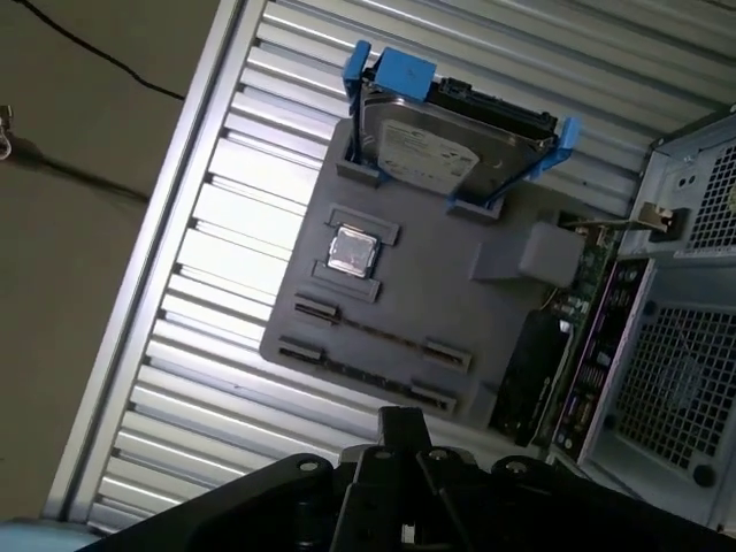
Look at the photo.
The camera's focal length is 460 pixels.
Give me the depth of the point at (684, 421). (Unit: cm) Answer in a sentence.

The point at (684, 421) appears at a camera distance of 24.5 cm.

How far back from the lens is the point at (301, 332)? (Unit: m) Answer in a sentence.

In this image, the depth of the point at (301, 332) is roughly 0.363 m.

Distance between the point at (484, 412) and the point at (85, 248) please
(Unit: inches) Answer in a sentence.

The actual distance between the point at (484, 412) and the point at (85, 248) is close to 44.3 in.

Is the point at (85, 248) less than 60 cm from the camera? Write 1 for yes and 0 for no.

0

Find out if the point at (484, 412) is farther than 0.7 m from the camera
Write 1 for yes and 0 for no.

0

